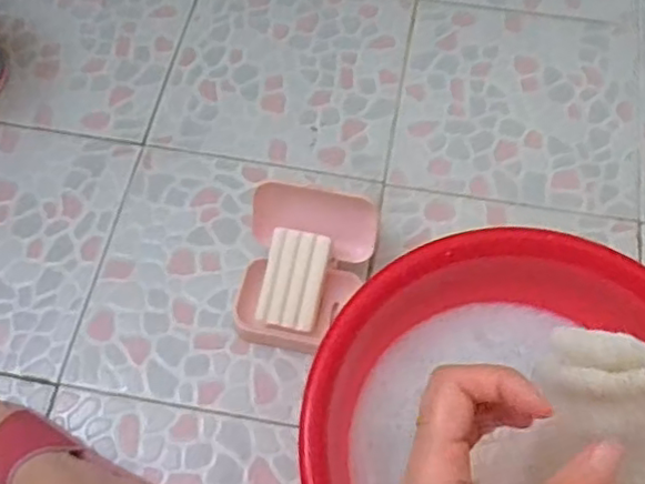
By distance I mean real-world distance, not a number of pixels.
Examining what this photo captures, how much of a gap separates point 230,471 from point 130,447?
0.104 meters

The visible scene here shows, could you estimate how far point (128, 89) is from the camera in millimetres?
856

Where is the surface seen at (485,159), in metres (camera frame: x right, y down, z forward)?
(0.194, -0.098, 0.809)

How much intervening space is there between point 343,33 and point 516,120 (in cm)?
24.9

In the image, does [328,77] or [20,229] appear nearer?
[20,229]

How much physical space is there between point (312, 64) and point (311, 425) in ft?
1.608

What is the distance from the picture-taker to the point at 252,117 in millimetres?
842

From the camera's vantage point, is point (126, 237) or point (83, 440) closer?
point (83, 440)

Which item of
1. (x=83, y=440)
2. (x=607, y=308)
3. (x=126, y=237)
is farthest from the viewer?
(x=126, y=237)

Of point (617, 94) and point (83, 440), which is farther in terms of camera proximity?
point (617, 94)

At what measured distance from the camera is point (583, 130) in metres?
0.821

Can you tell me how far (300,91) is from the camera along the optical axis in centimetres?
85.9

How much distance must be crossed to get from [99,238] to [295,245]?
24.0 centimetres

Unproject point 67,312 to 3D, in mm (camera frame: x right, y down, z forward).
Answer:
(-271, 75, 740)

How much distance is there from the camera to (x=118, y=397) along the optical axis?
0.706 meters

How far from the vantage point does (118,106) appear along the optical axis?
84.5cm

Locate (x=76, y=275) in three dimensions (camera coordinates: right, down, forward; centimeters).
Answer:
(-26.7, 3.7, 75.6)

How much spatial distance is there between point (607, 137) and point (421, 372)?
0.393 meters

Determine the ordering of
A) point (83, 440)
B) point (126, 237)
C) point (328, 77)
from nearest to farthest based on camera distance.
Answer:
point (83, 440), point (126, 237), point (328, 77)

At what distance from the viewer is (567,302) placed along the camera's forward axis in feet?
2.048

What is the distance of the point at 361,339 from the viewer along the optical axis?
2.097 feet

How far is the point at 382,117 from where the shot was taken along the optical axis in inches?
32.89

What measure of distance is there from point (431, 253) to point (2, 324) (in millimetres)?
455
